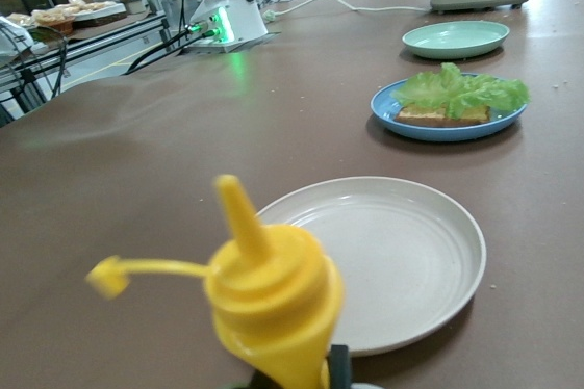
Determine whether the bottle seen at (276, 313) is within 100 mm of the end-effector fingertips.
Yes.
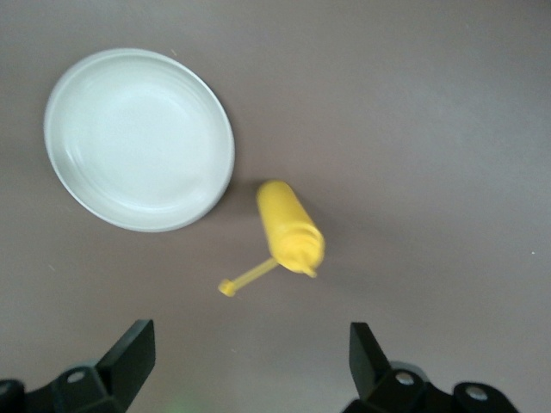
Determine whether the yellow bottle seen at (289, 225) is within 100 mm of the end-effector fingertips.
No.
